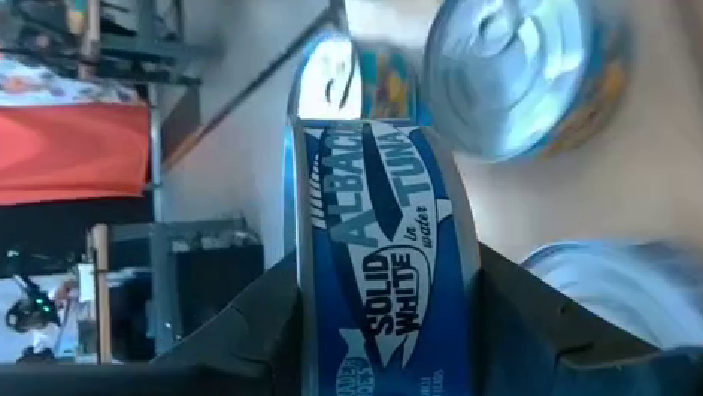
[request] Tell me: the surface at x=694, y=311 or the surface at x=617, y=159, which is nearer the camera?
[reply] The surface at x=694, y=311.
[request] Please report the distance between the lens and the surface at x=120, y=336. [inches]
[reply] Around 111.1 inches.
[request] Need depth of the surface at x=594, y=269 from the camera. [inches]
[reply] Around 6.6 inches.
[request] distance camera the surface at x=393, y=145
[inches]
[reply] Around 3.9 inches.
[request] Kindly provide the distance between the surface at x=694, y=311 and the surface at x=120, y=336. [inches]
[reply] Around 124.0 inches.
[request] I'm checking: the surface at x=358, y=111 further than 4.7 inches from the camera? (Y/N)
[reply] Y.
